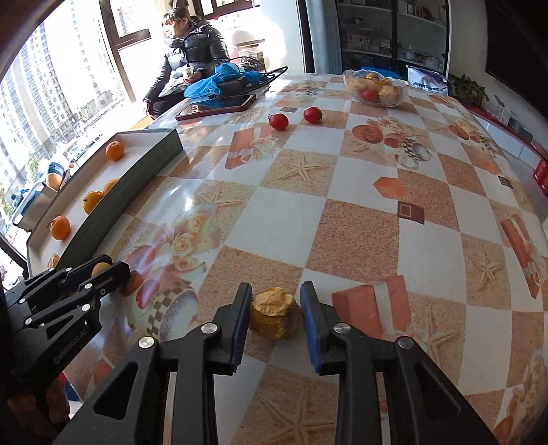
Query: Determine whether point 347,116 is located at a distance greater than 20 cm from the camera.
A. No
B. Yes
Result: B
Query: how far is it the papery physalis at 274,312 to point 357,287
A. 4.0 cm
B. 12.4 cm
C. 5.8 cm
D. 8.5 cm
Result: C
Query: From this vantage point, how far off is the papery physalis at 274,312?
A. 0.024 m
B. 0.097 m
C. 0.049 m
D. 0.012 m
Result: B
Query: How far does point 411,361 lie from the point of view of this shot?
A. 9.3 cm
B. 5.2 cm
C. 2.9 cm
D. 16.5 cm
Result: B
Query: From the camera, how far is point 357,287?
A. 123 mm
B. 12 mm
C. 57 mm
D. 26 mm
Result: A
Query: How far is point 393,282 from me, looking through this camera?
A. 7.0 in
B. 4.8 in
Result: B
